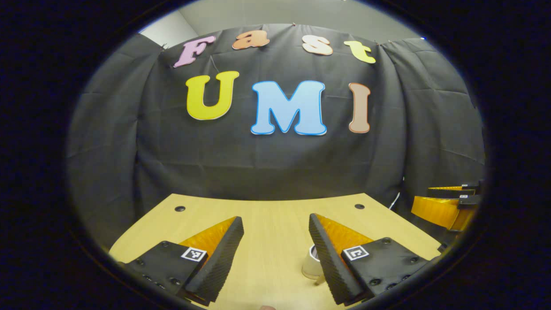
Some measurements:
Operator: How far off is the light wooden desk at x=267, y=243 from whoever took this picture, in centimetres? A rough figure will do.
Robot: 39 centimetres
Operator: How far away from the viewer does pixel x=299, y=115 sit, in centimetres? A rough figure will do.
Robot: 70 centimetres
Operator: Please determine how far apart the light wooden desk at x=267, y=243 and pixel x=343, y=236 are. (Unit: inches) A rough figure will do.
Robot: 16 inches
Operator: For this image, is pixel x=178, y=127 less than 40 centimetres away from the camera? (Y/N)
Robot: N
